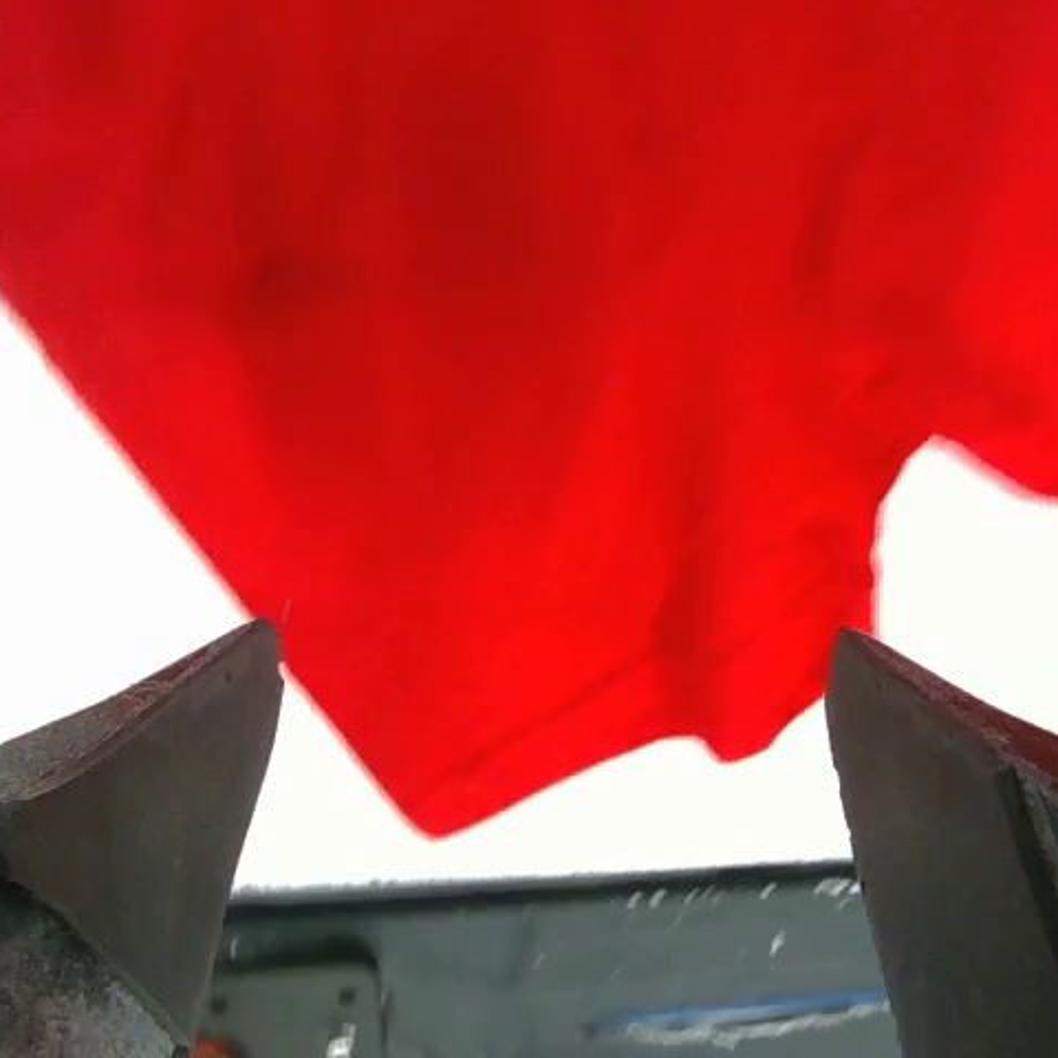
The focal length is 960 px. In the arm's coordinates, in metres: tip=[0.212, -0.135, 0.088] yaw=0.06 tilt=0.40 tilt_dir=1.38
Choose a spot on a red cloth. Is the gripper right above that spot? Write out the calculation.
Red cloth: at (516, 292)
Where the gripper would land: (513, 448)
Error right in the picture ≈ 0.000 m
Error up in the picture ≈ 0.036 m
Picture right, in the arm's axes = (cos(yaw), sin(yaw)) = (cos(0.06), sin(0.06)) = (0.998, 0.060)
Picture up, in the arm's axes = (-sin(yaw), cos(yaw)) = (-0.060, 0.998)
Move = error right × picture right + error up × picture up = 0.000 × (0.998, 0.060) + 0.036 × (-0.060, 0.998) = (-0.002, 0.036) m
Target = tip + move = (0.212, -0.135) + (-0.002, 0.036) = (0.210, -0.099) m
Distance to move = √((-0.002)² + 0.036²) = 0.036 m
Lined up (within 0.02 m)? 0.036 ≥ 0.02, so no
